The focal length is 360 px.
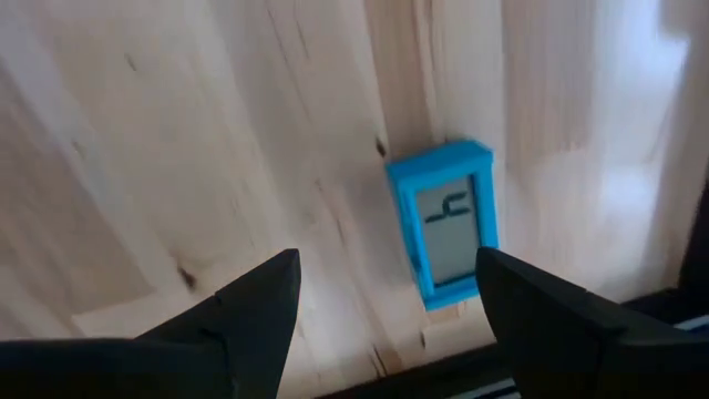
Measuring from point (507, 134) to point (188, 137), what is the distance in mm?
111

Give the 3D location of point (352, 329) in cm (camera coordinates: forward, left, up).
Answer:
(16.4, 0.4, -6.0)

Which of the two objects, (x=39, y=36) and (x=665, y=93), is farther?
(x=665, y=93)

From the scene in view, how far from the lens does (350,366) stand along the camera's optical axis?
0.573 feet

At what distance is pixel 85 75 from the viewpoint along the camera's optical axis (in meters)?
0.101

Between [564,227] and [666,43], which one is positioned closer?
[666,43]

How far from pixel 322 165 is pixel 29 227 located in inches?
3.86

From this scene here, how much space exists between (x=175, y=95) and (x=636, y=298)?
0.766 ft

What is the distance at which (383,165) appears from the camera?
0.428 feet

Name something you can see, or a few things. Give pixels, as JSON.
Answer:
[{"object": "clear window", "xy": [445, 222]}]

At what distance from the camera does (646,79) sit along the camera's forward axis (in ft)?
0.438

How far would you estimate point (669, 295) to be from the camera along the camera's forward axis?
0.188 meters

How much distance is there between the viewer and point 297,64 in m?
0.110

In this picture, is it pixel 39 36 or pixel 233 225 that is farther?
pixel 233 225

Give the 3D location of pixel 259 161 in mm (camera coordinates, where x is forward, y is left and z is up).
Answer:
(121, 34, 13)

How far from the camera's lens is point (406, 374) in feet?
0.596

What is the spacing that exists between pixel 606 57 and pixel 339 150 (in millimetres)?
100

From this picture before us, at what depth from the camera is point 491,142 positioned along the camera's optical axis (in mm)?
134
